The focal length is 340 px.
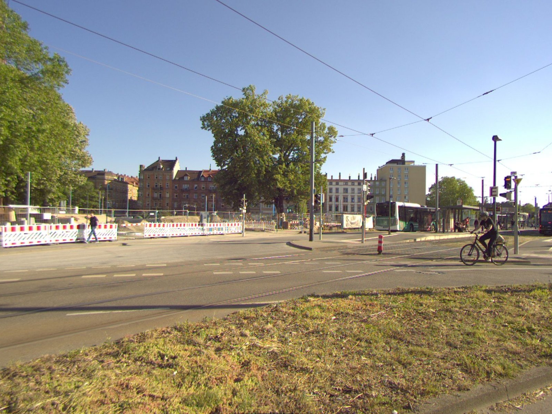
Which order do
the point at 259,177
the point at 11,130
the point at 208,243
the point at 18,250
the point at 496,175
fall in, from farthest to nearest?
the point at 259,177 > the point at 11,130 > the point at 208,243 > the point at 18,250 > the point at 496,175

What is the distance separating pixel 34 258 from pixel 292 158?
45.2m

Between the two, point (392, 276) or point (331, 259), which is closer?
point (392, 276)

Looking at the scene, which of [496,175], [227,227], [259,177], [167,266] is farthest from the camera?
[259,177]

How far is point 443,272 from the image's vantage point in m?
9.09

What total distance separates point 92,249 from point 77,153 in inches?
1116

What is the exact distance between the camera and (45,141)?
28709 millimetres

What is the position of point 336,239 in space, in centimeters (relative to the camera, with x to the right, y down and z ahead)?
(369, 194, 2091)

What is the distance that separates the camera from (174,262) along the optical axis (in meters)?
10.4

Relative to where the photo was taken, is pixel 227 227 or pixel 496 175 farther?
pixel 227 227

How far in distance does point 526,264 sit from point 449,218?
2905 centimetres

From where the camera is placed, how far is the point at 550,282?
6.99 m

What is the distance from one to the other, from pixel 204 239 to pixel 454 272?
50.9 feet

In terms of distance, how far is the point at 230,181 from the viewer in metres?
50.9

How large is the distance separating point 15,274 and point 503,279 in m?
11.5

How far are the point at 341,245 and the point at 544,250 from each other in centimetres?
938

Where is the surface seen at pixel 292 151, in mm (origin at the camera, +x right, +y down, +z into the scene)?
(2664, -8542, 54714)

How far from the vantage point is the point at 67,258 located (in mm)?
11114

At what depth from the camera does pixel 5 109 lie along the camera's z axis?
879 inches

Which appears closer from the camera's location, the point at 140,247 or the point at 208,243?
the point at 140,247

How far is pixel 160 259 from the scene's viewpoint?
1090cm

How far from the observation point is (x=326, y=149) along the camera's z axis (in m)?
60.5

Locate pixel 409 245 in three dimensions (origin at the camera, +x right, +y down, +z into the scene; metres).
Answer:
(7.36, 2.01, 18.81)
